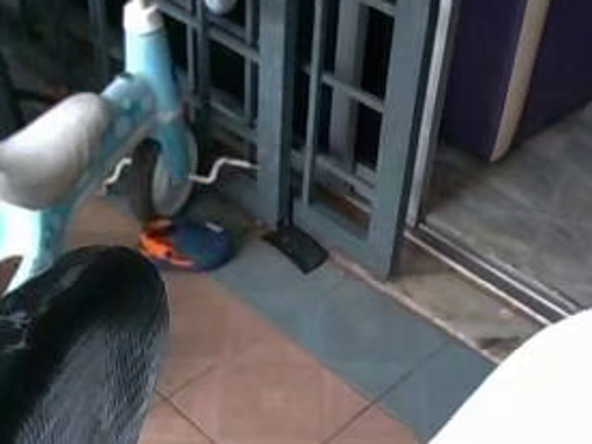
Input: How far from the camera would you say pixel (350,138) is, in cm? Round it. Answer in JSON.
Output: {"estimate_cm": 125}
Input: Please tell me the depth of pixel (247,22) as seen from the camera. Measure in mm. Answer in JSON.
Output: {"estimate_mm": 1244}
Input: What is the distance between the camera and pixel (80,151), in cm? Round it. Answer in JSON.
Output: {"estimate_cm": 111}
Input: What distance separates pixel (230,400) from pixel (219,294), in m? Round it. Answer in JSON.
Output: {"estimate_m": 0.19}
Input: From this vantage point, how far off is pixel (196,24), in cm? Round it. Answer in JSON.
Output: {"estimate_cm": 130}
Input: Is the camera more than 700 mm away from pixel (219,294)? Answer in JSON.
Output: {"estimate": true}
